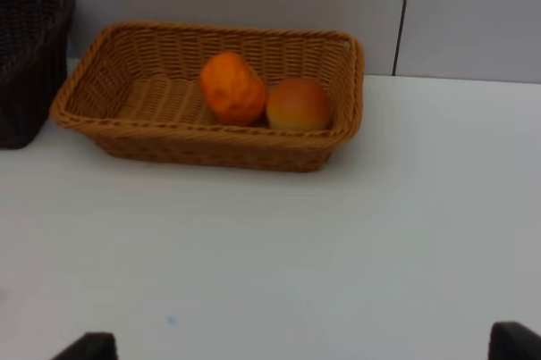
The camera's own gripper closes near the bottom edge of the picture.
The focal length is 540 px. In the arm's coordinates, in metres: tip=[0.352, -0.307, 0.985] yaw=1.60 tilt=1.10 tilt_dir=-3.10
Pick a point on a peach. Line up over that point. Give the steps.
Peach: pixel (297, 103)
Where the gripper would land: below the image
Offset right in the image ≈ 0.004 m
Offset up in the image ≈ 0.345 m
Image right, in the arm's axes = (cos(yaw), sin(yaw)) = (cos(1.60), sin(1.60)) = (-0.029, 1.000)
Image up, in the arm's axes = (-sin(yaw), cos(yaw)) = (-1.000, -0.029)
Move = offset right × image right + offset up × image up = 0.004 × (-0.029, 1.000) + 0.345 × (-1.000, -0.029) = (-0.345, -0.006) m
New position = tip + move = (0.352, -0.307) + (-0.345, -0.006) = (0.007, -0.313) m
Distance to move = √((-0.345)² + (-0.006)²) = 0.345 m
Lined up to begin with (within 0.02 m)? 0.345 ≥ 0.02, so no
